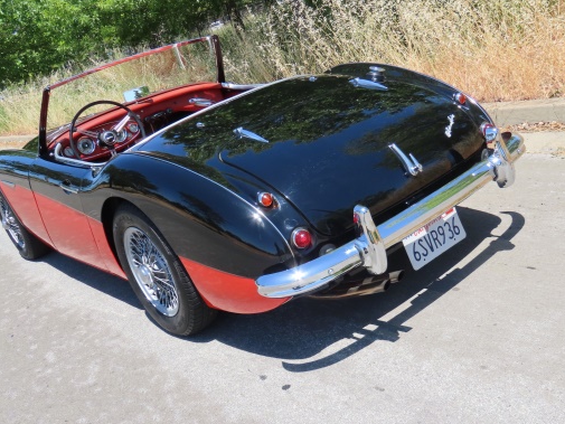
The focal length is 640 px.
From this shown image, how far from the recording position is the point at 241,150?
10.5 ft

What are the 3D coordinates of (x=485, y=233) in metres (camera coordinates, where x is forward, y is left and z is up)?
(3.99, -1.24, -0.13)

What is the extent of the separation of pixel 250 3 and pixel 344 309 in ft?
38.8

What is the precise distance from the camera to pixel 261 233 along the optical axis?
108 inches

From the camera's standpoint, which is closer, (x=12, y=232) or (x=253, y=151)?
(x=253, y=151)

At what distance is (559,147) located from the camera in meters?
5.20

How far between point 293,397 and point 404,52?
16.7ft

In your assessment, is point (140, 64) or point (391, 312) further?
point (140, 64)

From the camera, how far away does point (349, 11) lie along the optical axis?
752 cm

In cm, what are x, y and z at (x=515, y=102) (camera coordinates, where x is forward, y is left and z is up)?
(589, -210, 99)

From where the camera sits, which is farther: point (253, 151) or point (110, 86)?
point (110, 86)

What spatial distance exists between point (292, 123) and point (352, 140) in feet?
1.30

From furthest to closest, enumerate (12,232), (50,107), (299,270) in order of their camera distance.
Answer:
1. (12,232)
2. (50,107)
3. (299,270)

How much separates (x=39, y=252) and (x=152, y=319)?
2211 mm

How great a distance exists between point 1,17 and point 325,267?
22636 mm

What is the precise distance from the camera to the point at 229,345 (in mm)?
3442

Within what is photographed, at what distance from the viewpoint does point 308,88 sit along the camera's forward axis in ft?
13.3

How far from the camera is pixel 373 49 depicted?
7481mm

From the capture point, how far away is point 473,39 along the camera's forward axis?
676 cm

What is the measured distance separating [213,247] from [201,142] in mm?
727

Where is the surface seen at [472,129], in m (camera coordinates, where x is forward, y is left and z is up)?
(3.60, -1.05, 0.46)

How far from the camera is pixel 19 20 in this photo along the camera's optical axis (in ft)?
72.8

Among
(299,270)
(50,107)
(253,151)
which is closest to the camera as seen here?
(299,270)
